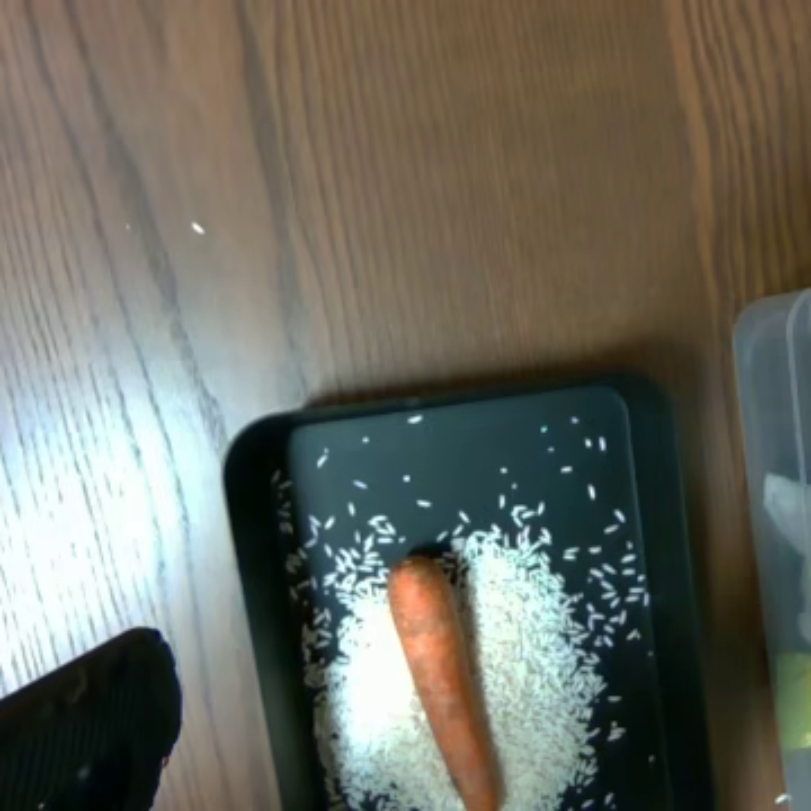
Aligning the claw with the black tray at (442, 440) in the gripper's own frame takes 3.0 centimetres left and 9.0 centimetres down.
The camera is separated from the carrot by 31.8 centimetres.
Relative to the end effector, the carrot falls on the left.
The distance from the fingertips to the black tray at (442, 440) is 24.4 centimetres.
